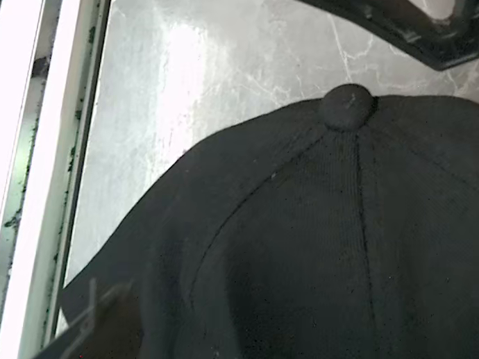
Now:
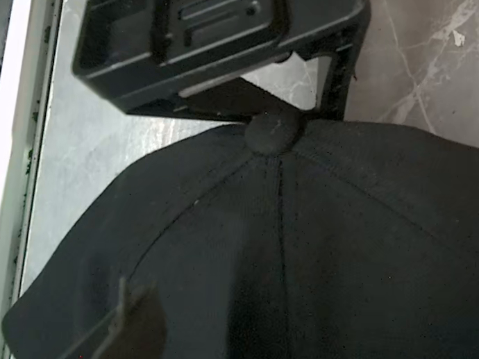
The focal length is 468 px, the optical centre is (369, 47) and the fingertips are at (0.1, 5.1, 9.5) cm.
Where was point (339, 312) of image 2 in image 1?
[422, 292]
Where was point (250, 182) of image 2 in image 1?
[327, 156]
